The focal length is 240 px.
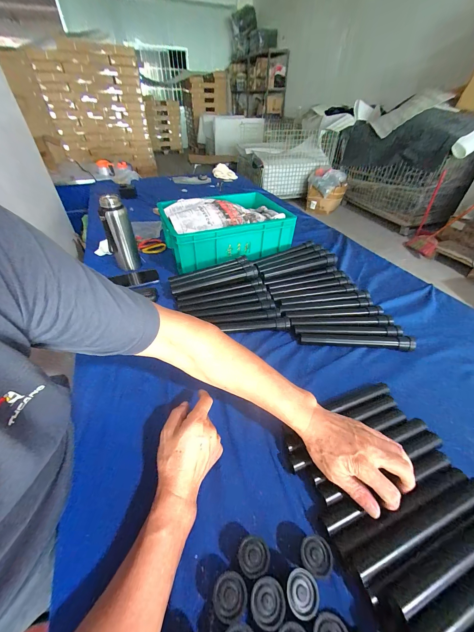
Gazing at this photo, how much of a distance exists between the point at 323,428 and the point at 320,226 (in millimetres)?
953

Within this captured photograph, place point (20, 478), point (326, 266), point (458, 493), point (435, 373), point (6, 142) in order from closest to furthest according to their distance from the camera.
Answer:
point (20, 478)
point (458, 493)
point (435, 373)
point (326, 266)
point (6, 142)

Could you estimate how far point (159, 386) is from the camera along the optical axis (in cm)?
47.6

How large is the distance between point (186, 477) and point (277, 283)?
53.5cm

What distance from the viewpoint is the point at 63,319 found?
0.755ft

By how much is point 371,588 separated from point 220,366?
0.298 meters

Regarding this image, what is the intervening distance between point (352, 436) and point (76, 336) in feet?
1.198

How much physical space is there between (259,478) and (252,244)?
62.8cm

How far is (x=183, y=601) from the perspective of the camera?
0.272 metres

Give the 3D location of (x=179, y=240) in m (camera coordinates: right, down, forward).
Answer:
(-0.157, -0.210, 0.664)

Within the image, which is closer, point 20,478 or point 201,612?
point 20,478

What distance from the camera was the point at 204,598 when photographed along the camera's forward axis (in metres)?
0.275

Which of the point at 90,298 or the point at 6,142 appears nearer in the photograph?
the point at 90,298

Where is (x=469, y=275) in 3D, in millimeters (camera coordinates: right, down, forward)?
(1878, -333, 1914)

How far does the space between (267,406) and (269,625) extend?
0.209 m

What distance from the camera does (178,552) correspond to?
0.279 meters

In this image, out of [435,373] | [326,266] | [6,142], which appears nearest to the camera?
[435,373]

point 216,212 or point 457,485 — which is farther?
point 216,212

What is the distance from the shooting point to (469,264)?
192.8 centimetres

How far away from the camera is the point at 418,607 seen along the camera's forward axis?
9.65 inches

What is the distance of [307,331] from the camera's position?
22.56 inches

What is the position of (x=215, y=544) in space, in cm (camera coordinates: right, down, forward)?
(-2.7, 28.9, 30.9)

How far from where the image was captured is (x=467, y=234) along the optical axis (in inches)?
81.03
